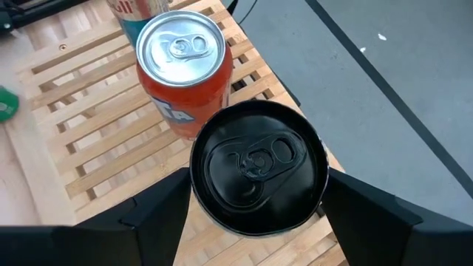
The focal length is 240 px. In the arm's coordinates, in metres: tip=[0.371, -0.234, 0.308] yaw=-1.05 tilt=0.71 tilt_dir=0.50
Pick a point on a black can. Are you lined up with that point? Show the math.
Black can: pixel (259, 166)
Going straight down, the gripper lands at: (258, 176)
Offset right in the image ≈ -0.002 m
Offset up in the image ≈ 0.001 m
Image right, in the arm's axes = (cos(yaw), sin(yaw)) = (cos(-1.05), sin(-1.05)) = (0.498, -0.867)
Image up, in the arm's axes = (-sin(yaw), cos(yaw)) = (0.867, 0.498)
Move = offset right × image right + offset up × image up = -0.002 × (0.498, -0.867) + 0.001 × (0.867, 0.498) = (0.000, 0.002) m
Goal = tip + move = (0.371, -0.234) + (0.000, 0.002) = (0.371, -0.232) m
Length of the move = √(0.000² + 0.002²) = 0.002 m
Lined up (within 0.02 m)? 0.002 < 0.02, so yes
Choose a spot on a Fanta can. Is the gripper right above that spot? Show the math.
Fanta can: pixel (181, 70)
Going straight down, the gripper lands at: (258, 176)
Offset right in the image ≈ -0.043 m
Offset up in the image ≈ 0.066 m
Image right, in the arm's axes = (cos(yaw), sin(yaw)) = (cos(-1.05), sin(-1.05)) = (0.498, -0.867)
Image up, in the arm's axes = (-sin(yaw), cos(yaw)) = (0.867, 0.498)
Move = offset right × image right + offset up × image up = -0.043 × (0.498, -0.867) + 0.066 × (0.867, 0.498) = (0.036, 0.070) m
Goal = tip + move = (0.371, -0.234) + (0.036, 0.070) = (0.407, -0.164) m
Length of the move = √(0.036² + 0.070²) = 0.079 m
Lined up (within 0.02 m)? 0.079 ≥ 0.02, so no
